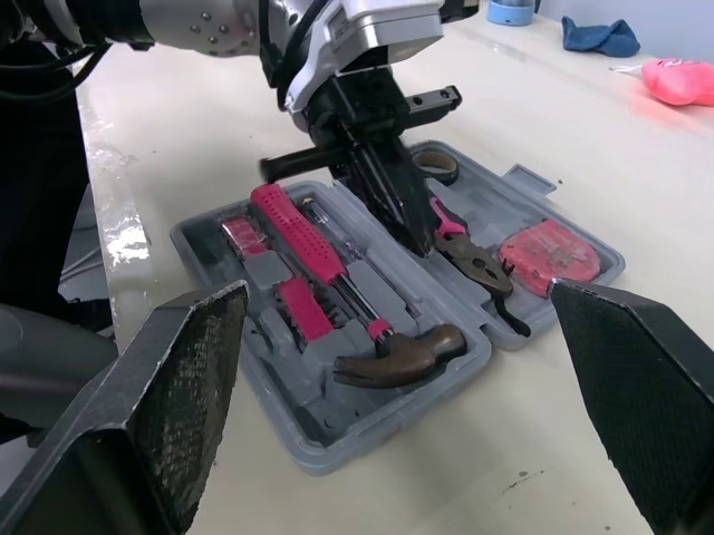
The distance between the lens and point 438,330 is 238 mm.
The distance between the lens and the dark tape roll seen at 434,165 is 362 mm.
The distance between the lens and point 123,173 is 378 mm.
The distance between the lens and point 599,261 is 281 mm.
